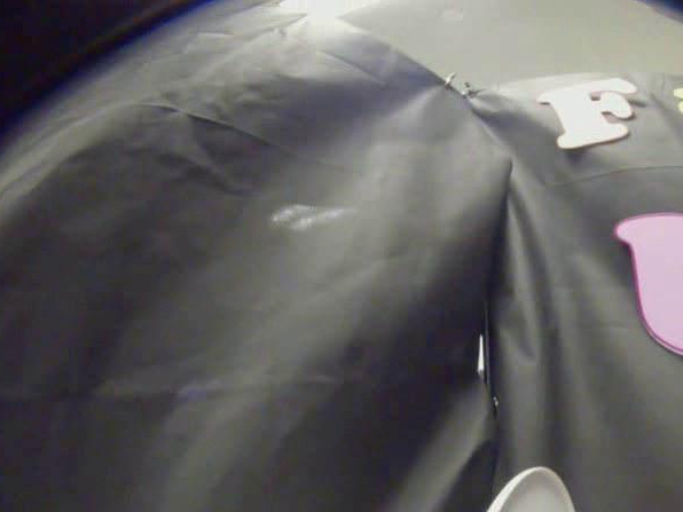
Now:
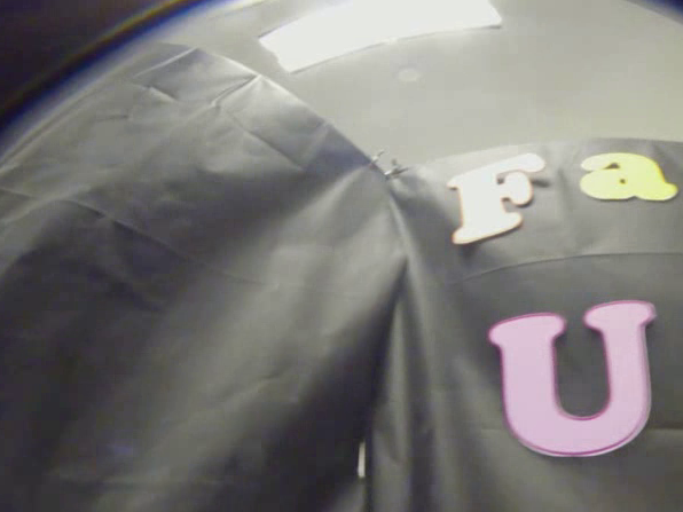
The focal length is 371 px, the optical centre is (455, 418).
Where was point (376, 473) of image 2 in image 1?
[504, 372]
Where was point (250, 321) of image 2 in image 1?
[356, 204]
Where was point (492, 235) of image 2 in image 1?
[599, 142]
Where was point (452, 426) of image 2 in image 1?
[588, 323]
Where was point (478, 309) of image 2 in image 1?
[595, 210]
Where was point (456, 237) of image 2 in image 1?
[560, 142]
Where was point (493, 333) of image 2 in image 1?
[620, 230]
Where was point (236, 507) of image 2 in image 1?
[354, 407]
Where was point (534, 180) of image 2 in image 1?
[630, 100]
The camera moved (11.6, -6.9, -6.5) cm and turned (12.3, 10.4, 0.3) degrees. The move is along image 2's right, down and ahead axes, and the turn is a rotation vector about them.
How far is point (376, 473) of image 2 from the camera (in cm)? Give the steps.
Same point in image 1: (504, 372)
Lens distortion: too large to triangulate
Estimated depth ≈ 62.0 cm
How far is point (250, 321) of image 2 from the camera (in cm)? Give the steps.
Same point in image 1: (356, 204)
Lens distortion: too large to triangulate
Estimated depth ≈ 52.5 cm
